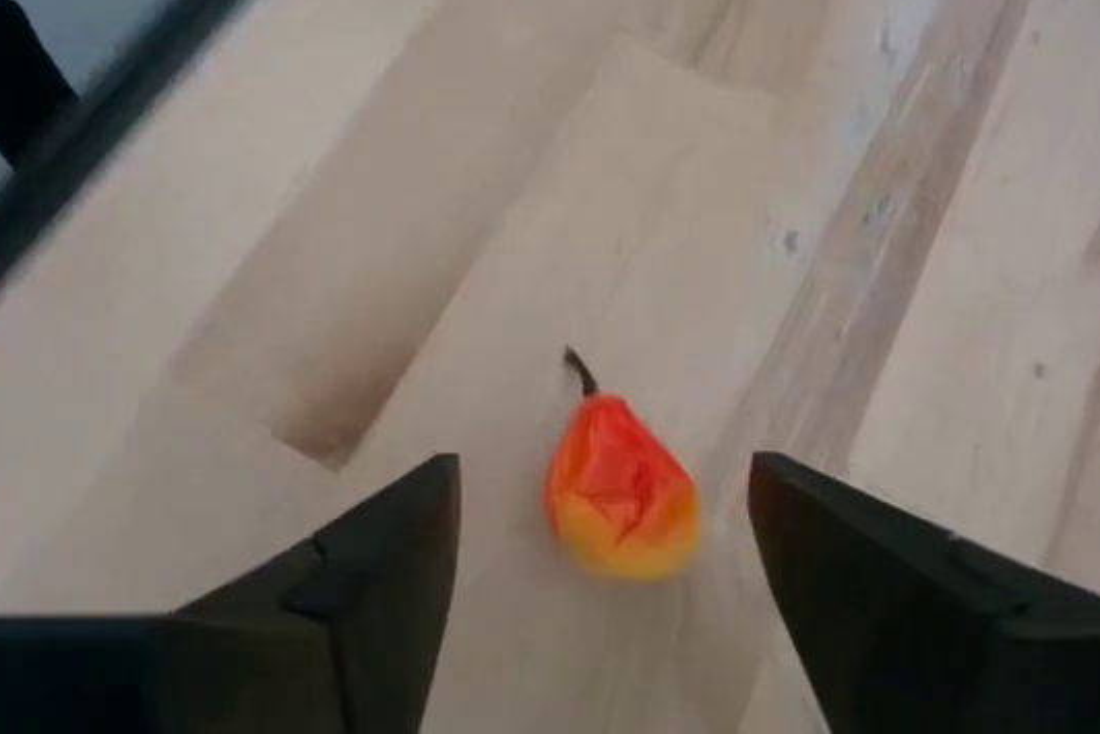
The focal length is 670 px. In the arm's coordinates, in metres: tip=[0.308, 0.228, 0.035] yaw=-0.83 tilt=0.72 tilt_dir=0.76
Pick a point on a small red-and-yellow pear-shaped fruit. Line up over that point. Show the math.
Small red-and-yellow pear-shaped fruit: at (621, 488)
Going straight down, the gripper lands at: (598, 494)
Gap right in the picture ~ 0.004 m
Gap up in the picture ~ 0.001 m
Picture right, in the arm's axes = (cos(yaw), sin(yaw)) = (cos(-0.83), sin(-0.83)) = (0.675, -0.738)
Picture up, in the arm's axes = (-sin(yaw), cos(yaw)) = (0.738, 0.675)
Move = gap right * picture right + gap up * picture up = 0.004 * (0.675, -0.738) + 0.001 * (0.738, 0.675) = (0.003, -0.002) m
Target = tip + move = (0.308, 0.228) + (0.003, -0.002) = (0.311, 0.226) m
Length of the move = sqrt(0.003**2 + (-0.002)**2) = 0.004 m
Lined up before moving (within 0.02 m)? 0.004 < 0.02, so yes
